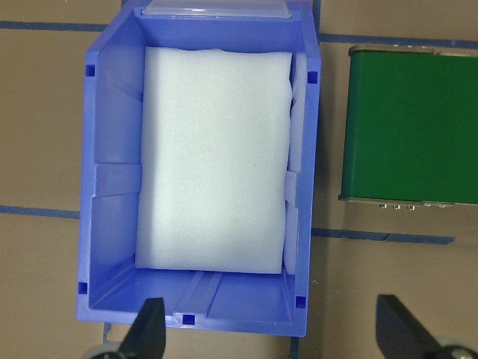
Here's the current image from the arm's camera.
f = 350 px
The real-world width of the white foam is close to 164 mm.
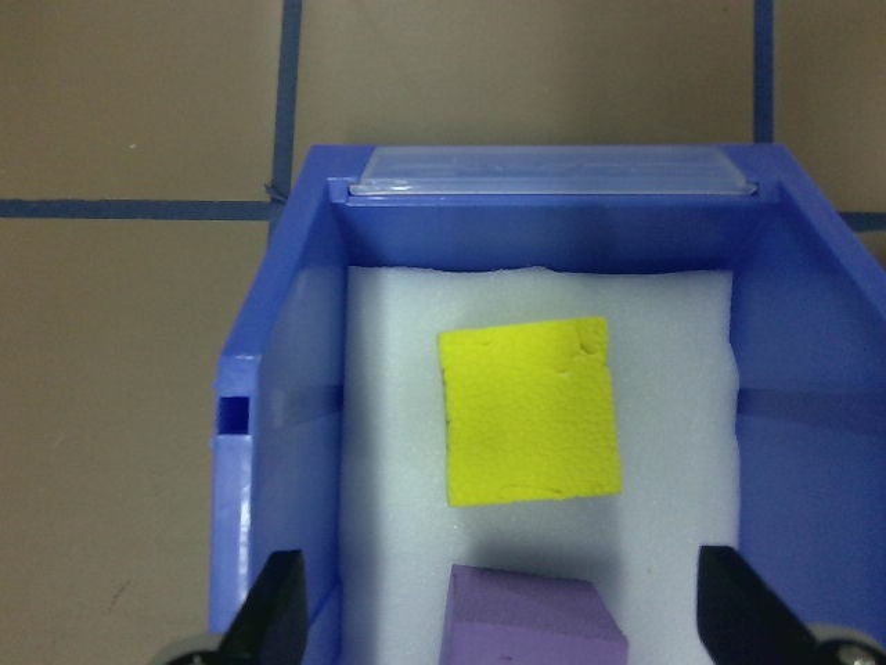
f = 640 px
The real-world width of the yellow foam block at x=530, y=412 is close to 55 mm.
